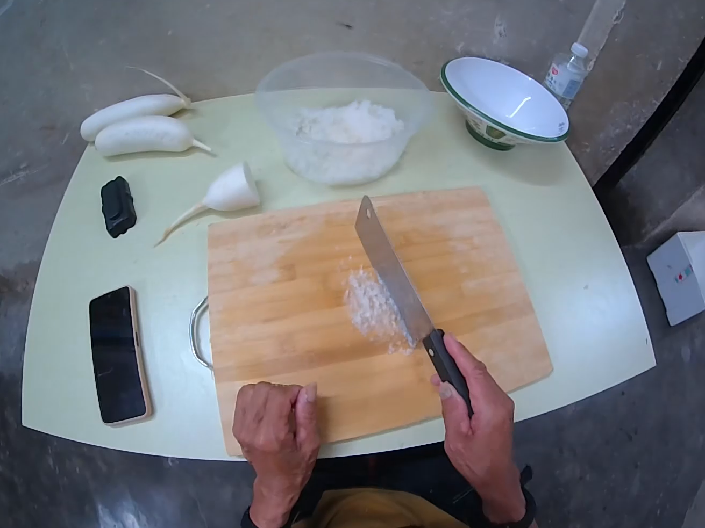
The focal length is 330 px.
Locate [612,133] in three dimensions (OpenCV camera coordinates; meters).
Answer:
(0.653, -0.341, 0.596)

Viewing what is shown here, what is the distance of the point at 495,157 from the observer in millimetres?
512

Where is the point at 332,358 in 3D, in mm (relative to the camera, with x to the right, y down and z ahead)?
(-20, 96, 326)

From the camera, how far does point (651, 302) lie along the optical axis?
1.25m

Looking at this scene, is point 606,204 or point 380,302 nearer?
point 380,302

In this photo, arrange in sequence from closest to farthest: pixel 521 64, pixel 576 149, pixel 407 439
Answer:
pixel 407 439 < pixel 521 64 < pixel 576 149

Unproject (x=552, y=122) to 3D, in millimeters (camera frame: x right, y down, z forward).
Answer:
(341, -248, 457)

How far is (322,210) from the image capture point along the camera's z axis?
405 millimetres

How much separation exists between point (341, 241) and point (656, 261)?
186.9 centimetres

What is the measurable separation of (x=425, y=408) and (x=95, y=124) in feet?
2.35

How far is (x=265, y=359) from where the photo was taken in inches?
12.78

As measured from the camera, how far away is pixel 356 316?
1.131ft

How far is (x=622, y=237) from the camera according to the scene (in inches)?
59.47

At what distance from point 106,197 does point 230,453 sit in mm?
411

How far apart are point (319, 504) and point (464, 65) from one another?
763 millimetres

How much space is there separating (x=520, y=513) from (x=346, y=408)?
20.6 cm

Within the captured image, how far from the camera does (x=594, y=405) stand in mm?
973

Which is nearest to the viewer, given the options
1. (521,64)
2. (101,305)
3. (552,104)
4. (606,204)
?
(101,305)

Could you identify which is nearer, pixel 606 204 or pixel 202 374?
pixel 202 374

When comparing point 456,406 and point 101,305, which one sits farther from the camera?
point 101,305

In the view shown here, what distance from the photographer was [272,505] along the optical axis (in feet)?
0.80

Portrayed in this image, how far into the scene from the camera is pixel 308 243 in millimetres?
386

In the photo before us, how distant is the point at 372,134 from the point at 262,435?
1.315ft
